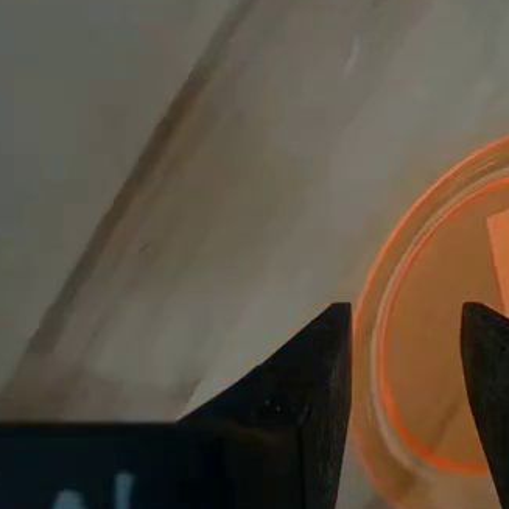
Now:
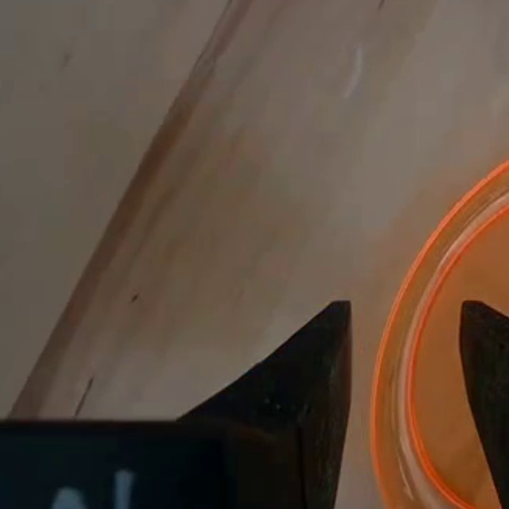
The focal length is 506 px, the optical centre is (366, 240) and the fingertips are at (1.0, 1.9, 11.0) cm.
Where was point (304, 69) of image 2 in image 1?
[306, 53]
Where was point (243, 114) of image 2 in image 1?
[249, 90]
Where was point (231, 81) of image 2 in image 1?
[239, 60]
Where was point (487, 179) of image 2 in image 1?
[464, 163]
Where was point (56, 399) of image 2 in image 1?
[67, 339]
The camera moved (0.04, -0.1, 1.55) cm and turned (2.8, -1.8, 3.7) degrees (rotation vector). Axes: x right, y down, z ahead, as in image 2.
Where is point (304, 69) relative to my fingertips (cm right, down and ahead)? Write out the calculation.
Same point in image 1: (306, 53)
Lens distortion: small
Corrected for the turn = (306, 53) rotated by (-2.8, 1.8, -3.7) degrees = (312, 85)
Shift in y = 85 - 69 = 16 px
Pixels from centre = 85 - 240 = -155 px
Depth = (focal length × move down - pixels from centre × move ahead) / shift = (506 × (-0.1) - (-155) × 1.55) / 16 = (-50.6 - (-240.25)) / 16 = 189.65 / 16 = 11.9 cm
Right of the camera = (x - centre x) × depth / focal length = (304 - 366) × 11.9 / 506 = -1.5 cm
Down from the camera = (y - centre y) × depth / focal length = (69 - 240) × 11.9 / 506 = -4.0 cm
Offset = (right, down, depth) - fingertips = (-1.5, -4.0, 11.9) - (1.0, 1.9, 11.0) = (-2.5, -5.9, 0.9) cm
Between the fingers? no
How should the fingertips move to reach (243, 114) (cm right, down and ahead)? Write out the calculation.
Same point in image 1: (249, 90)
Lens distortion: small
Corrected for the turn = (249, 90) rotated by (-2.8, 1.8, -3.7) degrees = (259, 125)
Shift in x = 259 - 243 = 16 px
Pixels from centre = 259 - 366 = -107 px
Depth = (focal length × move right - pixels from centre × move ahead) / shift = (506 × 0.04 - (-107) × 1.55) / 16 = (20.24 - (-165.85)) / 16 = 186.09 / 16 = 11.6 cm
Right of the camera = (x - centre x) × depth / focal length = (243 - 366) × 11.6 / 506 = -2.8 cm
Down from the camera = (y - centre y) × depth / focal length = (114 - 240) × 11.6 / 506 = -2.9 cm
Offset = (right, down, depth) - fingertips = (-2.8, -2.9, 11.6) - (1.0, 1.9, 11.0) = (-3.8, -4.8, 0.6) cm
Between the fingers? no
